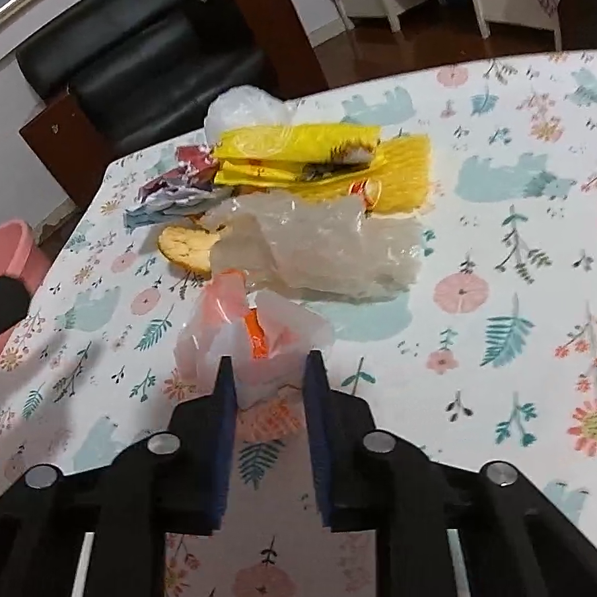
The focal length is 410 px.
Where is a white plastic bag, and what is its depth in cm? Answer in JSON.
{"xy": [243, 105], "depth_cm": 25.9}
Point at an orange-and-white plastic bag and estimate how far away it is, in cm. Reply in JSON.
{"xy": [269, 340], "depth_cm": 13.5}
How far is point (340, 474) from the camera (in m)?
0.07
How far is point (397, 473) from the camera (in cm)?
6.7
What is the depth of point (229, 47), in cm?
124.2
